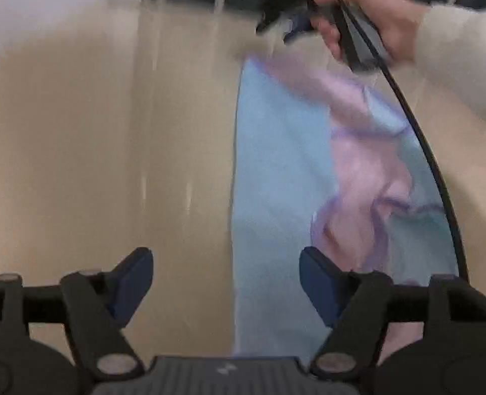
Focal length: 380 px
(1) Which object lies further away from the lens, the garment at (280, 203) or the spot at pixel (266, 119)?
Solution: spot at pixel (266, 119)
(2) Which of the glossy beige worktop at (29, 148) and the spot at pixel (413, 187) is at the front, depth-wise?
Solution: glossy beige worktop at (29, 148)
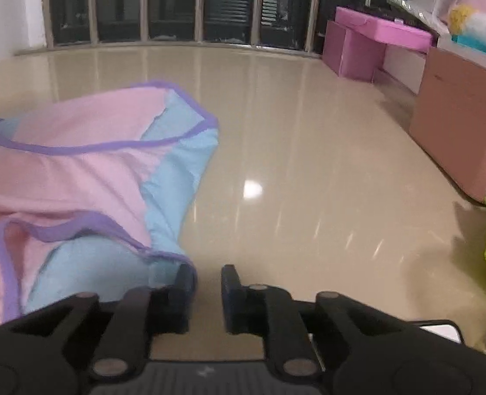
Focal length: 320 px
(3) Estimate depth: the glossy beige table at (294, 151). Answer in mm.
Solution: 337
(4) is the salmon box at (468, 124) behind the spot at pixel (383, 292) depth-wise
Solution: Yes.
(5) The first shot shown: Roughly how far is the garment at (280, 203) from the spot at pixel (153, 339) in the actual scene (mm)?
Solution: 146
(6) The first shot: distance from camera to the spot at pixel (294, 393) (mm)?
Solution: 55
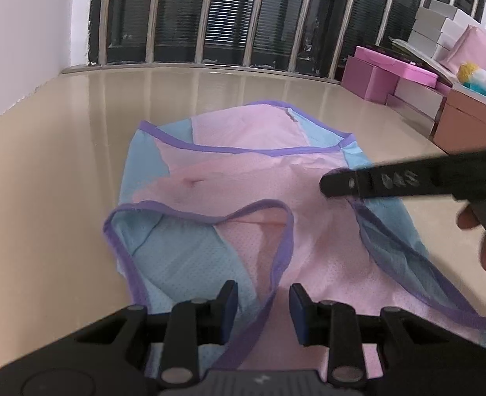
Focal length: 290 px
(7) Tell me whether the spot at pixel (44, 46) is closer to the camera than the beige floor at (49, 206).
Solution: No.
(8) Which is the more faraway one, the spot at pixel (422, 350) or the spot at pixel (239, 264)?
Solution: spot at pixel (239, 264)
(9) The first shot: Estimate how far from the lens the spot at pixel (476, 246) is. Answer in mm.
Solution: 308
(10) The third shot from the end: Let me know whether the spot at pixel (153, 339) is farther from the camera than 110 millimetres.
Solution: Yes.
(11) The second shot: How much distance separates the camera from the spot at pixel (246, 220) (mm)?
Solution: 242
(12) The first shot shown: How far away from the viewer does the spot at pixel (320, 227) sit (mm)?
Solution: 275
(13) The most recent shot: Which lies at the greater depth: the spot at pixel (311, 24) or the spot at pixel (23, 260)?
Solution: spot at pixel (311, 24)
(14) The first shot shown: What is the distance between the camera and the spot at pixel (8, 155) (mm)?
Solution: 268
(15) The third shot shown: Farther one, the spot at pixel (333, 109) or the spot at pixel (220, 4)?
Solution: spot at pixel (220, 4)
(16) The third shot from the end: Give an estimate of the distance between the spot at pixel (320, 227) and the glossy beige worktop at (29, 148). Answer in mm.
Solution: 247
